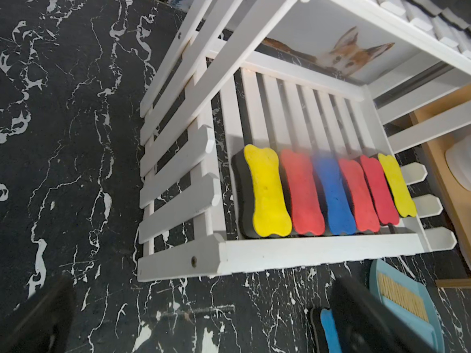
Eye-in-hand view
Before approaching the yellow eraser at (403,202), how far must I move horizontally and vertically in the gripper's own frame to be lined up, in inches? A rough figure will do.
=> Go 9 in to the right and 4 in down.
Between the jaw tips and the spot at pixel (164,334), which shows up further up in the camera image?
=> The jaw tips are further up in the camera image.
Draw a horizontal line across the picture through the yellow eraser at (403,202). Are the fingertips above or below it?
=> In the picture, the fingertips are below the yellow eraser at (403,202).
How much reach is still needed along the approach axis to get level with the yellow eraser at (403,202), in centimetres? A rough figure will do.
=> Estimated 17 cm.
